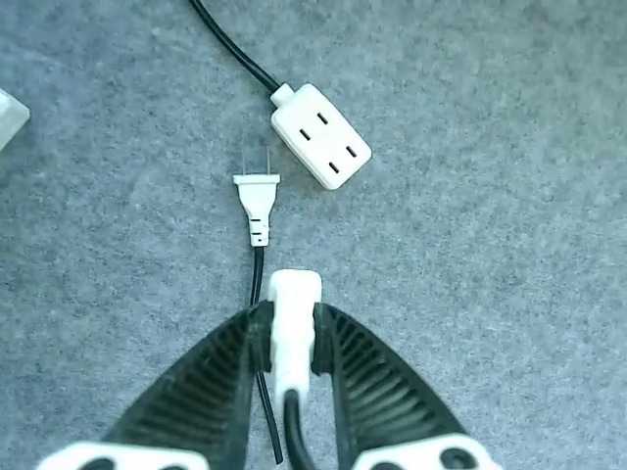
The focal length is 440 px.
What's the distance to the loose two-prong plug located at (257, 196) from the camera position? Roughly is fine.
23 cm

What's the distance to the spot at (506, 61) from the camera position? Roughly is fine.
26 cm

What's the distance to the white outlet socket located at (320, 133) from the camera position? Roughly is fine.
22 cm

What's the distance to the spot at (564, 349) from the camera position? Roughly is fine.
29 cm

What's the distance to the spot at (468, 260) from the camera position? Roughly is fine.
27 cm

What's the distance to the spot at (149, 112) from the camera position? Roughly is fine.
23 cm

